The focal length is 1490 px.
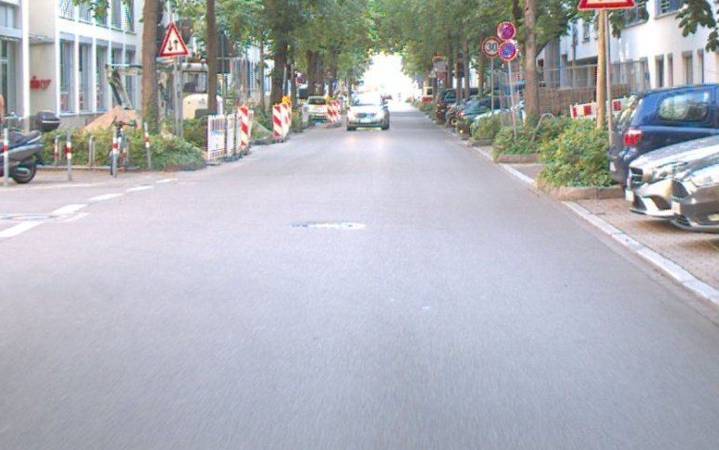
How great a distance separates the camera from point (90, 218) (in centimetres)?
1803

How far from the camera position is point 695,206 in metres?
14.2

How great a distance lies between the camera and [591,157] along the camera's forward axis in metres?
21.4

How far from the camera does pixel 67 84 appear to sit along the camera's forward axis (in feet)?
173

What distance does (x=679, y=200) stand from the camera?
14827 mm

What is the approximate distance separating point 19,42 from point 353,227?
31.4 meters

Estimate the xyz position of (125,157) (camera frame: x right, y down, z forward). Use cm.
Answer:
(-482, -133, 3105)

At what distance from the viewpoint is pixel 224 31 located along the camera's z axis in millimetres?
49844

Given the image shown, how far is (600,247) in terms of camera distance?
1485 cm

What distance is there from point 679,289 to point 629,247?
3031 mm

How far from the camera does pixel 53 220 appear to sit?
699 inches

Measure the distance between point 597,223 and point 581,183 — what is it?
12.1ft

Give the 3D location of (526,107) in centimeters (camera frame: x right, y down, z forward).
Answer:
(457, -305, 4077)

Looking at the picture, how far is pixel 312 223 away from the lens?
1695 cm

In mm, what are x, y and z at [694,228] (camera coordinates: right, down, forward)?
(3220, 32, 14277)
